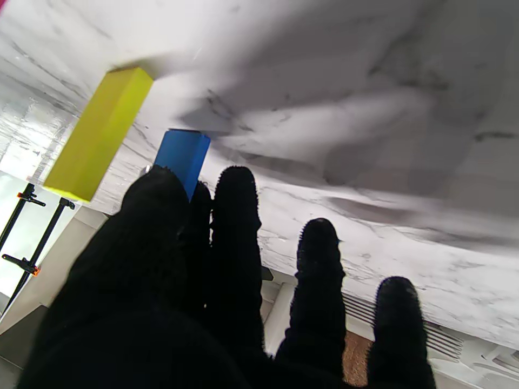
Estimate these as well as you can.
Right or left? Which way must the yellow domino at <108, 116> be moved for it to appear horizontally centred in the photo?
right
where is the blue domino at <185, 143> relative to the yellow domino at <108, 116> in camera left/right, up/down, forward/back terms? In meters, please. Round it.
0.02 to the right, then 0.00 down, then 0.03 forward
